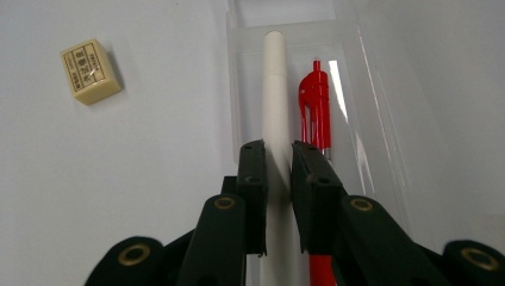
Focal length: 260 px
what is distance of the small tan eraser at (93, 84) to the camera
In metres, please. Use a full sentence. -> The estimated depth of the small tan eraser at (93, 84) from the camera is 0.143m.
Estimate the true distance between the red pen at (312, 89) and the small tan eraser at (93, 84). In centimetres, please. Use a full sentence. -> The small tan eraser at (93, 84) lies at a distance from the red pen at (312, 89) of about 12.1cm.
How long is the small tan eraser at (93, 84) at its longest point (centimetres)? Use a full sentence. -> Judging from the image, the small tan eraser at (93, 84) is about 3.4cm long.
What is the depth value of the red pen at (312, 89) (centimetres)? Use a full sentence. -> The red pen at (312, 89) is at a depth of 13.9cm.
